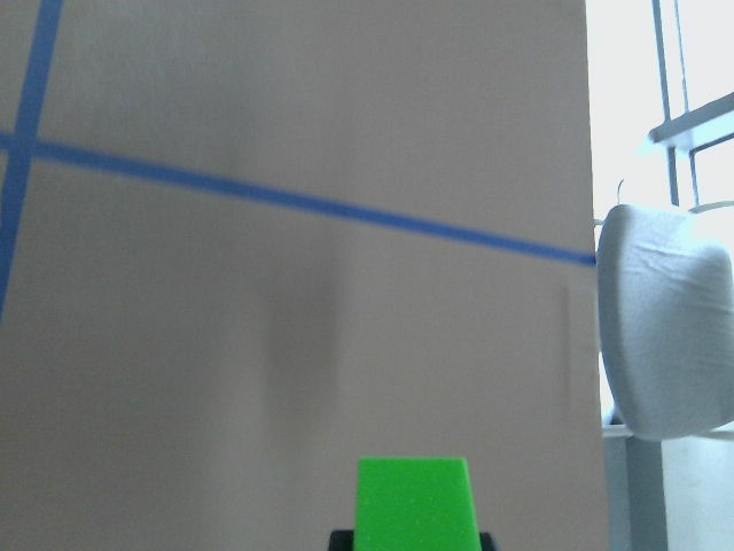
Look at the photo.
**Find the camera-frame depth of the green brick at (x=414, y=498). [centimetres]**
14.3cm

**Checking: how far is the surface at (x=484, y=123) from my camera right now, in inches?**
17.7in

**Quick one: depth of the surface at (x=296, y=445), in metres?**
0.342m

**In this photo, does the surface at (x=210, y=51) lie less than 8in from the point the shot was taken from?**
nope

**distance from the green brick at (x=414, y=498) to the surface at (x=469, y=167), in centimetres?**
33.5cm

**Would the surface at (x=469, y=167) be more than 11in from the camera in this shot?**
yep

